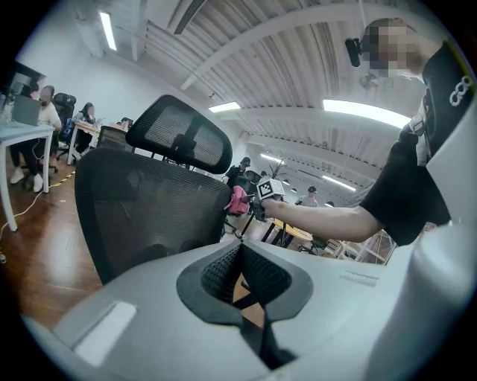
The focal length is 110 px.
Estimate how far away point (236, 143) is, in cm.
472.3
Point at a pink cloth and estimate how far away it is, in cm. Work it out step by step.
Position in the image: (237, 207)
Edges: (234, 213), (244, 191)
Size in pixels = √((244 − 234)² + (213 − 191)²) = 24 px
Actual size ≈ 11.3 cm
Depth = focal length × actual size / size in pixels = 110 × 11.3 / 24 = 51.8 cm
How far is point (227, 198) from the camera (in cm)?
51.4
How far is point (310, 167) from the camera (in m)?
4.13
